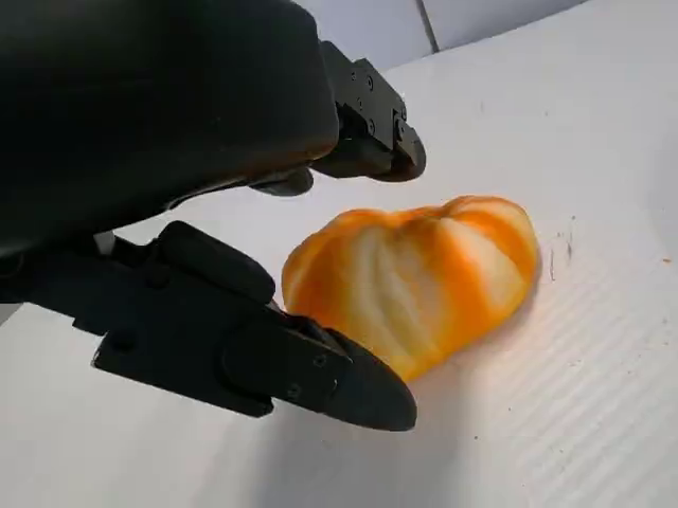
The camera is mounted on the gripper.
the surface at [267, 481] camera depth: 154 millimeters
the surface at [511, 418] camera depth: 130 millimeters
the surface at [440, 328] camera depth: 139 millimeters
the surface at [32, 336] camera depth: 382 millimeters
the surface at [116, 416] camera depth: 229 millimeters
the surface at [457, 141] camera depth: 279 millimeters
